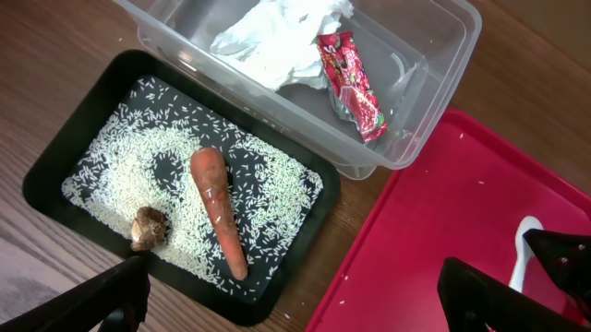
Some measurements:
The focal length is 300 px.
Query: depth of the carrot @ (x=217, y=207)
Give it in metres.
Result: 0.310 metres.
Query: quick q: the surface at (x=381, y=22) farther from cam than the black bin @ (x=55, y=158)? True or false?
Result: True.
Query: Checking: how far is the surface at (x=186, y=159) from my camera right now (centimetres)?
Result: 33.7 centimetres.
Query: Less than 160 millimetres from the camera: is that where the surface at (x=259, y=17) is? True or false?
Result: False.
